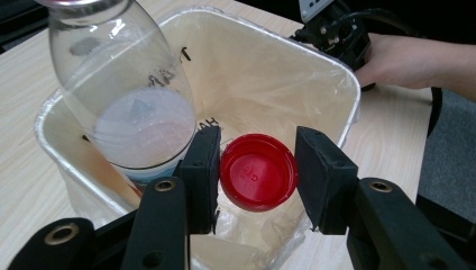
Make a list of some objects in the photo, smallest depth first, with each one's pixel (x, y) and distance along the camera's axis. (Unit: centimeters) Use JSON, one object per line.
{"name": "clear plastic bottle", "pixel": [117, 72], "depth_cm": 10.2}
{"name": "lined trash bin", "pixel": [244, 77], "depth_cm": 23.2}

